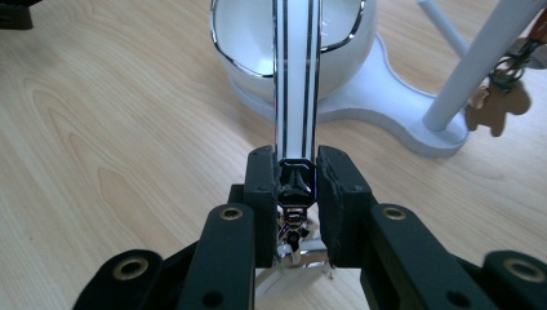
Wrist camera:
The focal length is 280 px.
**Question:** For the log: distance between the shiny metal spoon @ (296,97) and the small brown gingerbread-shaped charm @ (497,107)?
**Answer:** approximately 18.5 centimeters

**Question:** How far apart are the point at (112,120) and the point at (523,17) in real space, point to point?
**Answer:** approximately 32.7 centimeters

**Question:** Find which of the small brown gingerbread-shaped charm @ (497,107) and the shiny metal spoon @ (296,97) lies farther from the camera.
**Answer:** the small brown gingerbread-shaped charm

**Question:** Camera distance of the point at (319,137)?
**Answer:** approximately 25.6 centimeters

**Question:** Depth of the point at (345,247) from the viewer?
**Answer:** approximately 8.0 centimeters

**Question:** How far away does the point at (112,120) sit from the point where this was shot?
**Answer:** approximately 28.2 centimeters

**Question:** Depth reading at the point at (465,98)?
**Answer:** approximately 20.5 centimeters

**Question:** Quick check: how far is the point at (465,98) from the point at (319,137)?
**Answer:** approximately 11.5 centimeters

